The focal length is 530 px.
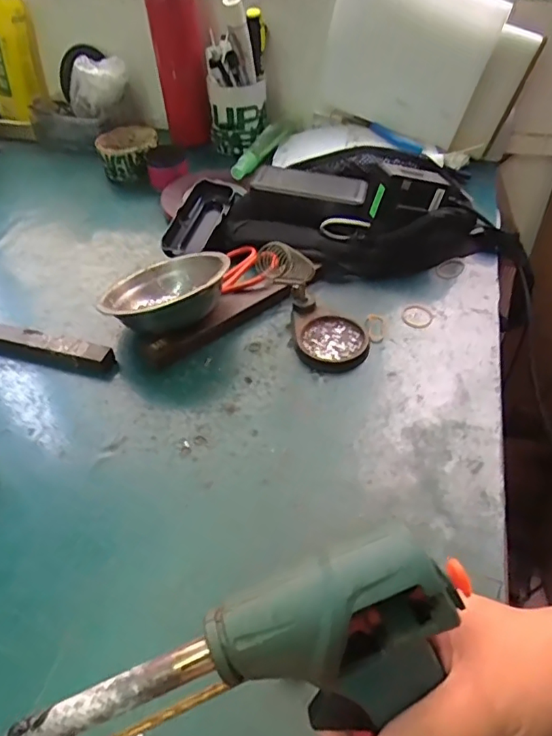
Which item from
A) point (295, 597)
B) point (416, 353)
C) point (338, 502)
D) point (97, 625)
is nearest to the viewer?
point (295, 597)

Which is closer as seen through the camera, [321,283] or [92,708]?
[92,708]

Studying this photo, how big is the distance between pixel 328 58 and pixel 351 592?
2.323 ft

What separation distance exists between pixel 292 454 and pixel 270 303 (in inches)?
7.29

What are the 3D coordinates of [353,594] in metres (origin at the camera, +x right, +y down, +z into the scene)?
(0.027, 0.080, 0.187)

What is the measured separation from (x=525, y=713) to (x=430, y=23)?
671mm

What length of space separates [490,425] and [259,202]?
350 millimetres

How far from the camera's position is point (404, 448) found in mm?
416

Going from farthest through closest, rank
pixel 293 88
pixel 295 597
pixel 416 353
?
pixel 293 88
pixel 416 353
pixel 295 597

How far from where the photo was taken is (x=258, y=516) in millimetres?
383

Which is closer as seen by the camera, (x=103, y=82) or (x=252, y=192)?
(x=252, y=192)

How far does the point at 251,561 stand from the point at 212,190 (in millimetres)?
429

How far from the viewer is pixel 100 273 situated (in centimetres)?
59.0

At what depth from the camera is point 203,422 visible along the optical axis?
444mm

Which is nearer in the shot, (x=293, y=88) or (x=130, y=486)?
(x=130, y=486)

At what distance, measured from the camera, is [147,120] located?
829mm

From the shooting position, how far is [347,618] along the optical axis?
0.605 feet

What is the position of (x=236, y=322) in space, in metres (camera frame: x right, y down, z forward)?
(-0.040, -0.046, 0.528)

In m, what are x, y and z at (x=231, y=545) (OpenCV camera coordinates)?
(-0.031, 0.123, 0.368)

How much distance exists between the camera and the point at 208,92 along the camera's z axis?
2.321 feet

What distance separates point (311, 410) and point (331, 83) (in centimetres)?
50.8

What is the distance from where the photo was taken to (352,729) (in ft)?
0.71

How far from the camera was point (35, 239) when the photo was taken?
0.64 metres
